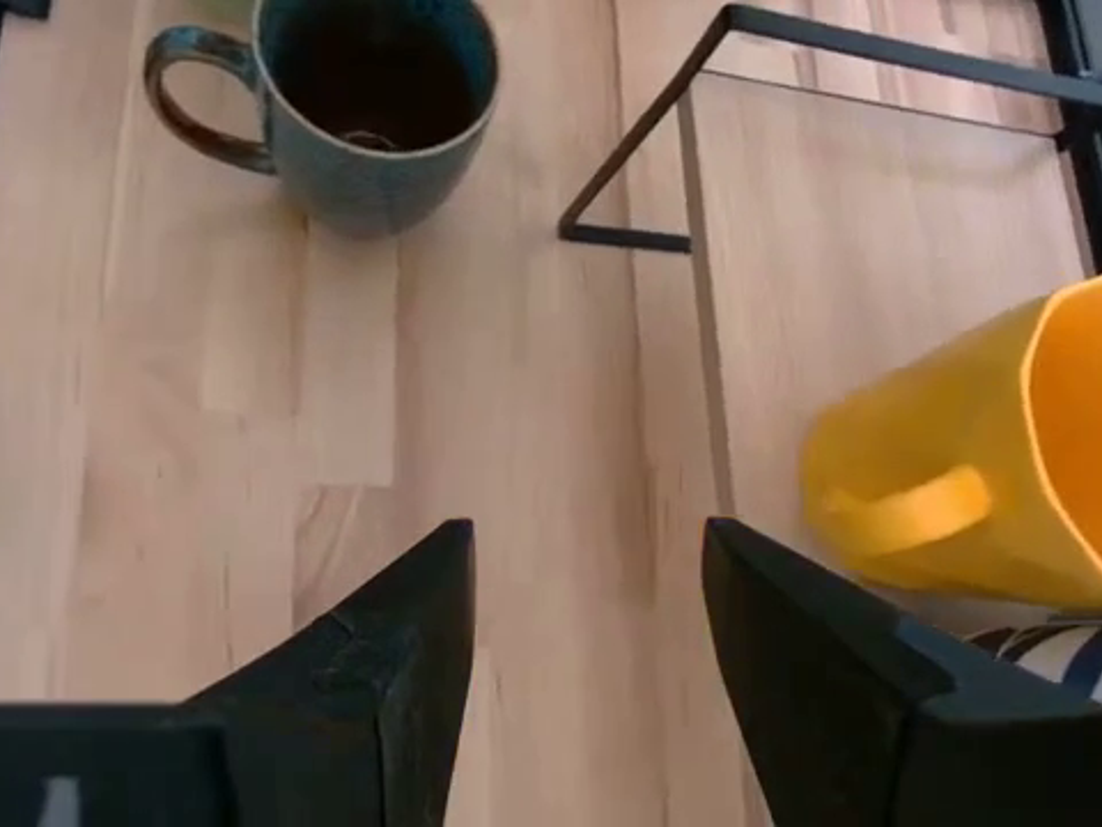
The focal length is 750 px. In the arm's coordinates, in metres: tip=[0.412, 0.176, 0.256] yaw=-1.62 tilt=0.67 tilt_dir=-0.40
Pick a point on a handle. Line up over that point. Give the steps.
Handle: at (912, 518)
Where the gripper would land: (401, 597)
Gap right in the image ≈ 0.100 m
Gap up in the image ≈ 0.014 m
Image right, in the arm's axes = (cos(yaw), sin(yaw)) = (cos(-1.62), sin(-1.62)) = (-0.049, -0.999)
Image up, in the arm's axes = (-sin(yaw), cos(yaw)) = (0.999, -0.049)
Move = gap right × image right + gap up × image up = 0.100 × (-0.049, -0.999) + 0.014 × (0.999, -0.049) = (0.009, -0.101) m
Goal = tip + move = (0.412, 0.176) + (0.009, -0.101) = (0.421, 0.075) m
Distance to move = √(0.009² + (-0.101)²) = 0.101 m
Lined up already (within 0.02 m)? 0.101 ≥ 0.02, so no
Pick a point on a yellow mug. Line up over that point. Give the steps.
Yellow mug: at (1034, 472)
Where the gripper would land: (401, 597)
Gap right in the image ≈ 0.121 m
Gap up in the image ≈ 0.023 m
Image right, in the arm's axes = (cos(yaw), sin(yaw)) = (cos(-1.62), sin(-1.62)) = (-0.049, -0.999)
Image up, in the arm's axes = (-sin(yaw), cos(yaw)) = (0.999, -0.049)
Move = gap right × image right + gap up × image up = 0.121 × (-0.049, -0.999) + 0.023 × (0.999, -0.049) = (0.017, -0.122) m
Goal = tip + move = (0.412, 0.176) + (0.017, -0.122) = (0.429, 0.054) m
Distance to move = √(0.017² + (-0.122)²) = 0.123 m
Lined up already (within 0.02 m)? 0.123 ≥ 0.02, so no
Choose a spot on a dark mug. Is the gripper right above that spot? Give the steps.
Dark mug: at (366, 72)
Where the gripper would land: (401, 597)
Gap right in the image ≈ -0.036 m
Gap up in the image ≈ 0.240 m
Image right, in the arm's axes = (cos(yaw), sin(yaw)) = (cos(-1.62), sin(-1.62)) = (-0.049, -0.999)
Image up, in the arm's axes = (-sin(yaw), cos(yaw)) = (0.999, -0.049)
Move = gap right × image right + gap up × image up = -0.036 × (-0.049, -0.999) + 0.240 × (0.999, -0.049) = (0.242, 0.024) m
Goal = tip + move = (0.412, 0.176) + (0.242, 0.024) = (0.654, 0.200) m
Distance to move = √(0.242² + 0.024²) = 0.243 m
Lined up (within 0.02 m)? 0.243 ≥ 0.02, so no
